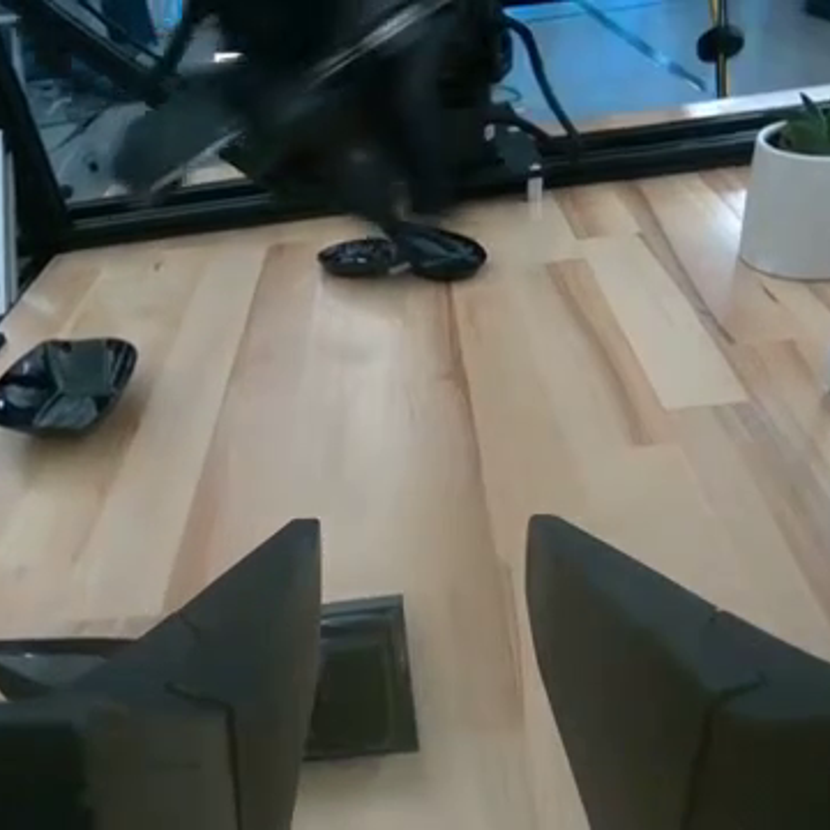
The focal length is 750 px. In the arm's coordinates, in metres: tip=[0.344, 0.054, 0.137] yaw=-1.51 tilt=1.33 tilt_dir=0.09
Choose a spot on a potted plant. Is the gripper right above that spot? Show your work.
Potted plant: at (824, 178)
Going straight down, the gripper lands: below the picture
Error right in the picture ~ 0.236 m
Error up in the picture ~ 0.332 m
Picture right, in the arm's axes = (cos(yaw), sin(yaw)) = (cos(-1.51), sin(-1.51)) = (0.061, -0.998)
Picture up, in the arm's axes = (-sin(yaw), cos(yaw)) = (0.998, 0.061)
Move = error right * picture right + error up * picture up = 0.236 * (0.061, -0.998) + 0.332 * (0.998, 0.061) = (0.346, -0.215) m
New position = tip + move = (0.344, 0.054) + (0.346, -0.215) = (0.690, -0.161) m
Length of the move = sqrt(0.346**2 + (-0.215)**2) = 0.407 m
Lined up (within 0.02 m)? 0.407 >= 0.02, so no
